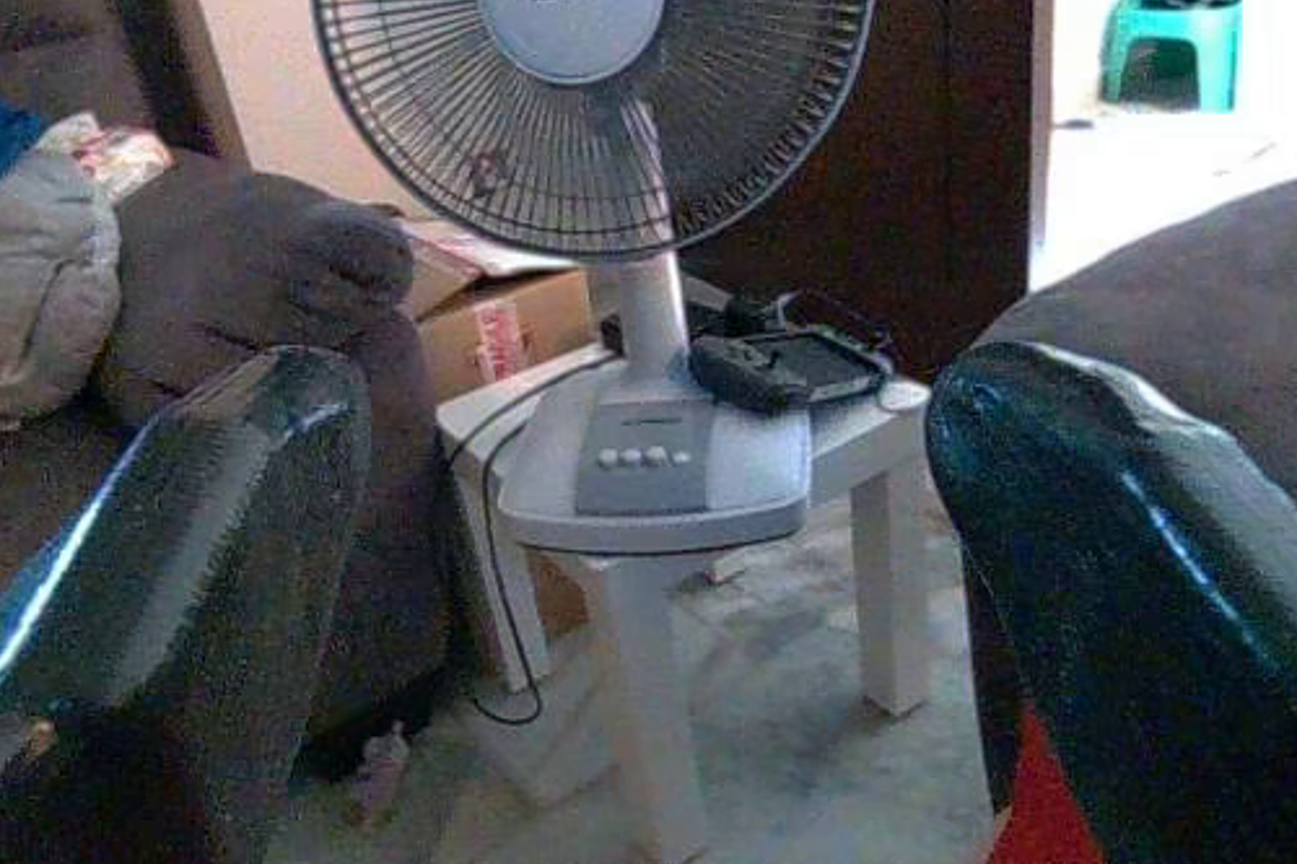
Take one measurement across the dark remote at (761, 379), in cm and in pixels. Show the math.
Physical size ≈ 9.6 cm
Edges: (691, 358), (807, 394)
Apparent size = sqrt((807 - 691)^2 + (394 - 358)^2) = 121 px
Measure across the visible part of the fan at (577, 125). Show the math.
Physical size ≈ 30.0 cm
Edges: (356, 125), (828, 125)
Apparent size = 828 - 356 = 472 px
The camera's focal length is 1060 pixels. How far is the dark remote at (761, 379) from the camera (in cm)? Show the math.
Distance = focal length * physical size / apparent size = 1060 * 9.6 / 121 = 84.1 cm
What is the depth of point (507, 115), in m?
0.670
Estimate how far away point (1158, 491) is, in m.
0.072
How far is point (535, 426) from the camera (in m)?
0.884
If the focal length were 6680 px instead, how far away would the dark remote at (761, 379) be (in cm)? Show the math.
Distance = focal length * physical size / apparent size = 6680 * 9.6 / 121 = 530.0 cm
